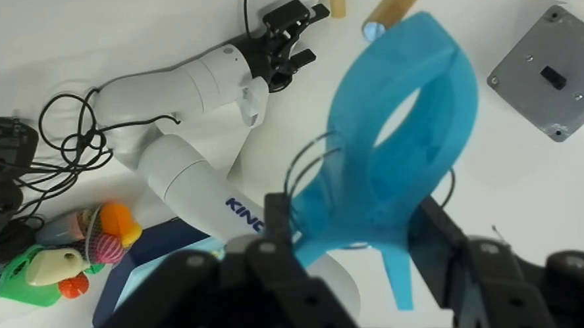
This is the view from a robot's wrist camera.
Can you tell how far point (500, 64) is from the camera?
Roughly 0.560 metres from the viewpoint.
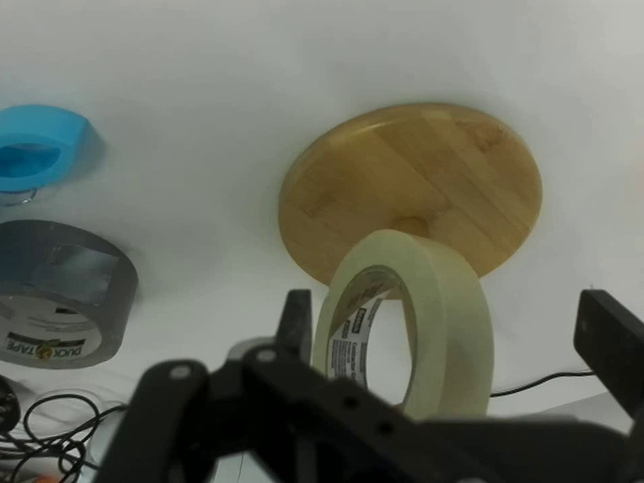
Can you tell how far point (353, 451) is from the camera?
Roughly 0.082 metres from the viewpoint.
